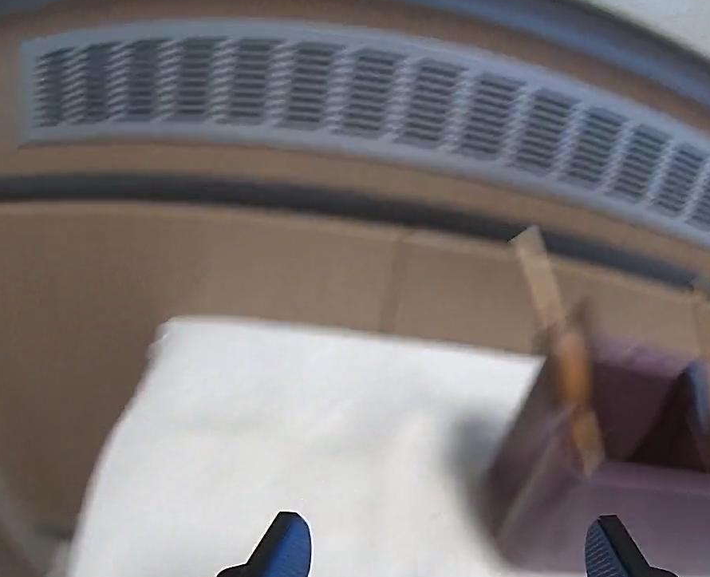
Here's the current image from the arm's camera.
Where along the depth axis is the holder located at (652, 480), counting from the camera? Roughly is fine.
16 cm.
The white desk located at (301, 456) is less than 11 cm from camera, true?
No.
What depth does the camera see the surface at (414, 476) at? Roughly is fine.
27 cm.
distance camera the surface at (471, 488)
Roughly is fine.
26 cm.
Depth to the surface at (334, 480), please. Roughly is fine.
26 cm.
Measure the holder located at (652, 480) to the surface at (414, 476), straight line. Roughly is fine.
14 cm.
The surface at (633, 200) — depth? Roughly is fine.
31 cm.
